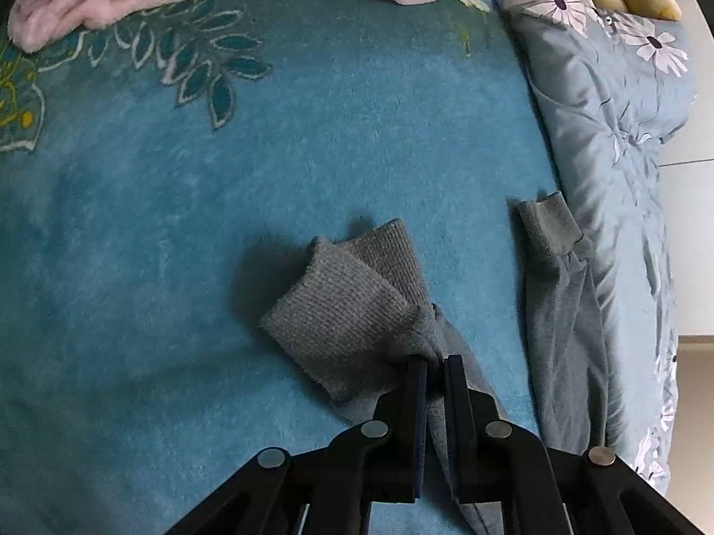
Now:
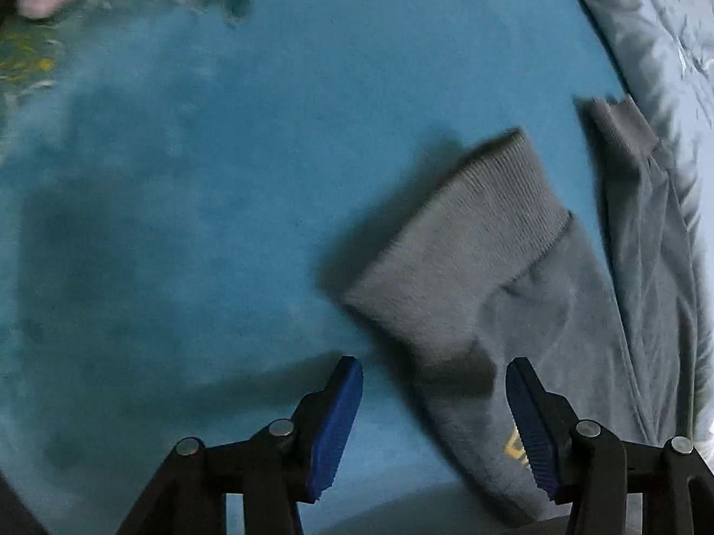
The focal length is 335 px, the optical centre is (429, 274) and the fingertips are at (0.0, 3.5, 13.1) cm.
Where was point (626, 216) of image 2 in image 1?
[543, 310]
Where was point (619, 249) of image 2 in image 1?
[534, 338]
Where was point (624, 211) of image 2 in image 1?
[541, 306]
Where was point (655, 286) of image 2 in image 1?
[566, 362]
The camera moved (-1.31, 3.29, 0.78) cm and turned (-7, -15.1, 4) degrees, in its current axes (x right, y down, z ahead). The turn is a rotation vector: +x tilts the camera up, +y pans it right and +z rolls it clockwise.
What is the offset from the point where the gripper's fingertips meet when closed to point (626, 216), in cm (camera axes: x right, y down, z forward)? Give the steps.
In image 1: (543, 310)
Lens distortion: too large to triangulate
Estimated depth: about 21.5 cm
Right of the camera: about 14.7 cm
Down from the camera: about -4.3 cm
Offset = (right, down, depth) - fingertips = (14.7, -4.3, 21.5) - (0.0, 3.5, 13.1) = (14.7, -7.8, 8.4) cm
If I closed now, would that point be between the fingertips? no
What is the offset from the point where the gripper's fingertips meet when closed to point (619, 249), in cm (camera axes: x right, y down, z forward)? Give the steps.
In image 1: (534, 338)
Lens distortion: too large to triangulate
Estimated depth: about 21.9 cm
Right of the camera: about 14.0 cm
Down from the camera: about -1.9 cm
Offset = (right, down, depth) - fingertips = (14.0, -1.9, 21.9) - (0.0, 3.5, 13.1) = (14.0, -5.4, 8.8) cm
If I closed now, would that point be between the fingertips? no
